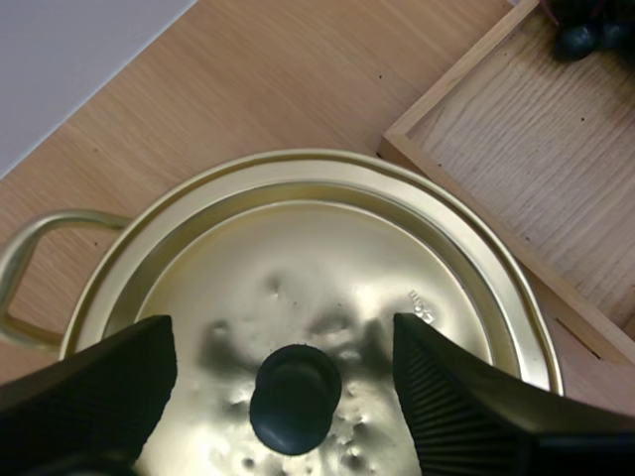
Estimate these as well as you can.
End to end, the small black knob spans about 3.3 cm.
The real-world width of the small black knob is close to 2.3 cm.
